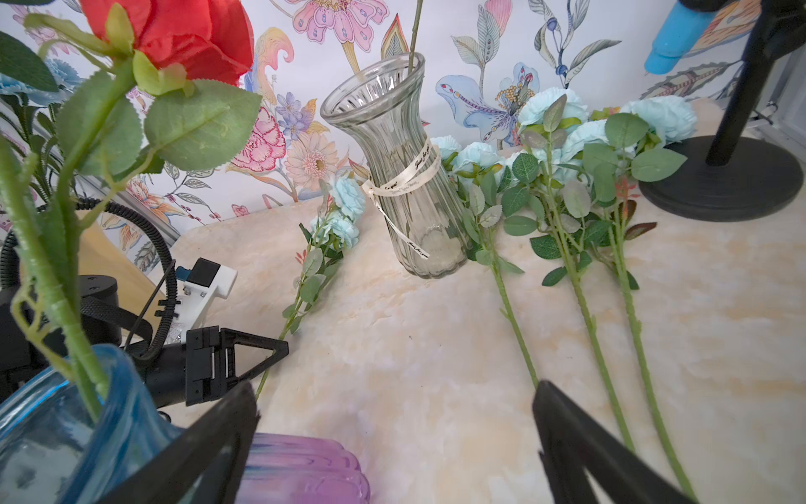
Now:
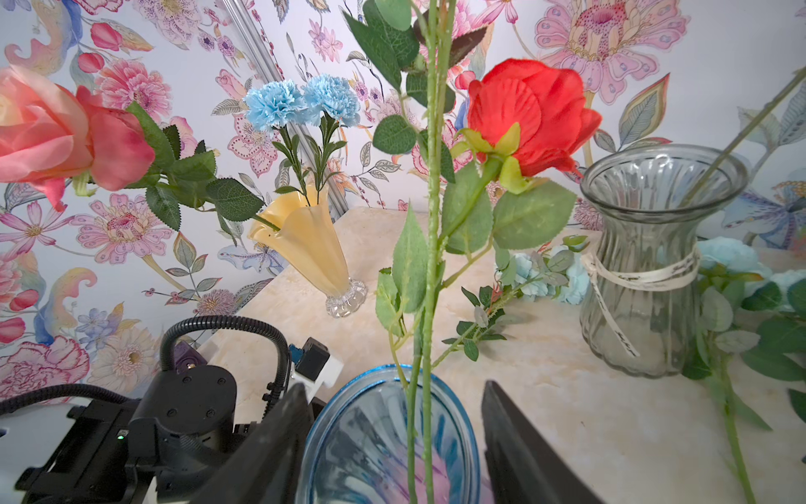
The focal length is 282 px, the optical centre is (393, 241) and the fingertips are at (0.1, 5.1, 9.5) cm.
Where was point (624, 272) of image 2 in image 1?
[387, 183]
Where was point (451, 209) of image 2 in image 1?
[79, 130]
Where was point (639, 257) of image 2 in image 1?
[392, 163]
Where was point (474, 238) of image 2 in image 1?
[117, 158]
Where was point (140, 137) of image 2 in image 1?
out of view
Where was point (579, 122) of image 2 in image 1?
[208, 6]
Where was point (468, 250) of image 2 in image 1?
[107, 172]
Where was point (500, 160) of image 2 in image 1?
[131, 60]
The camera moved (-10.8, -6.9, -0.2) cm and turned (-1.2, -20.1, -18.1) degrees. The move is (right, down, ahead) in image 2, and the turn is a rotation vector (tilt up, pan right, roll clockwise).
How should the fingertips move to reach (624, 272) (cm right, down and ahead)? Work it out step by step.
Same point in image 1: (387, 183)
Lens distortion: small
With the camera's turn undone = (387, 183) rotated by (1.2, 20.1, 18.1) degrees = (509, 190)
Shift in x = 509 − 624 = -115 px
Pixels from centre = 509 − 393 = 116 px
Depth = (focal length × move right − pixels from centre × move ahead) ÷ shift = (282 × (-10.8) − 116 × (-0.2)) ÷ (-115) = (-3045.6 − (-23.2)) ÷ (-115) = -3022.4 ÷ (-115) = 26.3 cm
Right of the camera ≈ 21.6 cm
Down from the camera ≈ 2.7 cm
Offset = (right, down, depth) − fingertips = (21.6, 2.7, 26.3) − (0.1, 5.1, 9.5) = (21.5, -2.4, 16.8) cm
Between the fingers? no
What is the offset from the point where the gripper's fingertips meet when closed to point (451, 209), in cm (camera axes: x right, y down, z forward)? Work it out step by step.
Same point in image 1: (79, 130)
Lens distortion: small
With the camera's turn undone = (79, 130) rotated by (1.2, 20.1, 18.1) degrees = (276, 91)
Shift in x = 276 − 451 = -175 px
Pixels from centre = 276 − 393 = -117 px
Depth = (focal length × move right − pixels from centre × move ahead) ÷ shift = (282 × (-10.8) − (-117) × (-0.2)) ÷ (-175) = (-3045.6 − 23.4) ÷ (-175) = -3069 ÷ (-175) = 17.5 cm
Right of the camera = (x − centre x) × depth ÷ focal length = (451 − 393) × 17.5 ÷ 282 = 3.6 cm
Down from the camera = (y − centre y) × depth ÷ focal length = (209 − 241) × 17.5 ÷ 282 = -2.0 cm
Offset = (right, down, depth) − fingertips = (3.6, -2.0, 17.5) − (0.1, 5.1, 9.5) = (3.5, -7.1, 8.0) cm
Between the fingers? no
